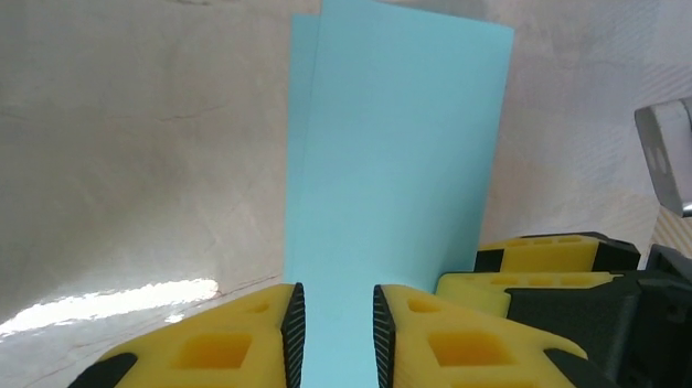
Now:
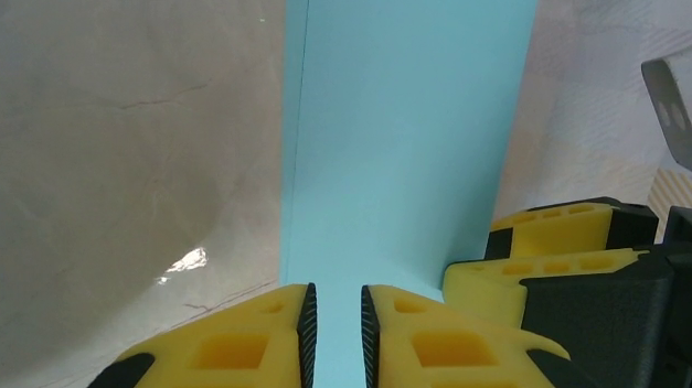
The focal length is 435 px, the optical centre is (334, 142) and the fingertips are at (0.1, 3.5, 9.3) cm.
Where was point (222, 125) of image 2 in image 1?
[237, 138]
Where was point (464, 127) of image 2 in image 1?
[448, 149]
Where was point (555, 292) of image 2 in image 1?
[536, 301]
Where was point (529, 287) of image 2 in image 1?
[513, 295]
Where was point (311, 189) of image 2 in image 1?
[312, 196]
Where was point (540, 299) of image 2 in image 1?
[522, 305]
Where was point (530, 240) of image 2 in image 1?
[520, 260]
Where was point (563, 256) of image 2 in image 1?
[547, 273]
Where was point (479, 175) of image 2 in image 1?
[464, 193]
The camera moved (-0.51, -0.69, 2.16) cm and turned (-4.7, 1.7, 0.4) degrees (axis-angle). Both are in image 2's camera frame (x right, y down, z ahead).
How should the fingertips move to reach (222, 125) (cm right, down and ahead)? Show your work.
In image 1: (237, 138)
Lens distortion: small
With the camera's turn undone = (237, 138) rotated by (4.7, -1.7, -0.4) degrees = (223, 103)
Parallax in y = 103 − 125 = -22 px
Pixels from centre = 103 − 142 = -39 px
Depth = (focal length × move down − pixels from centre × move ahead) ÷ parallax = (435 × (-0.69) − (-39) × 2.16) ÷ (-22) = (-300.15 − (-84.24)) ÷ (-22) = -215.91 ÷ (-22) = 9.8 cm
Right of the camera = (x − centre x) × depth ÷ focal length = (222 − 334) × 9.8 ÷ 435 = -2.5 cm
Down from the camera = (y − centre y) × depth ÷ focal length = (125 − 142) × 9.8 ÷ 435 = -0.4 cm
From the fingertips = (right, down, depth) − fingertips = (-2.5, -0.4, 9.8) − (0.1, 3.5, 9.3) = (-2.6, -3.9, 0.5) cm
Would the fingertips close on that exact spot? no
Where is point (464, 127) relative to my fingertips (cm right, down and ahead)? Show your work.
In image 1: (448, 149)
Lens distortion: small
With the camera's turn undone = (448, 149) rotated by (4.7, -1.7, -0.4) degrees = (434, 113)
Parallax in x = 434 − 464 = -30 px
Pixels from centre = 434 − 334 = 100 px
Depth = (focal length × move right − pixels from centre × move ahead) ÷ parallax = (435 × (-0.51) − 100 × 2.16) ÷ (-30) = (-221.85 − 216) ÷ (-30) = -437.85 ÷ (-30) = 14.6 cm
Right of the camera = (x − centre x) × depth ÷ focal length = (464 − 334) × 14.6 ÷ 435 = 4.4 cm
Down from the camera = (y − centre y) × depth ÷ focal length = (127 − 142) × 14.6 ÷ 435 = -0.5 cm
From the fingertips = (right, down, depth) − fingertips = (4.4, -0.5, 14.6) − (0.1, 3.5, 9.3) = (4.3, -4.0, 5.3) cm
Would the fingertips close on that exact spot? no
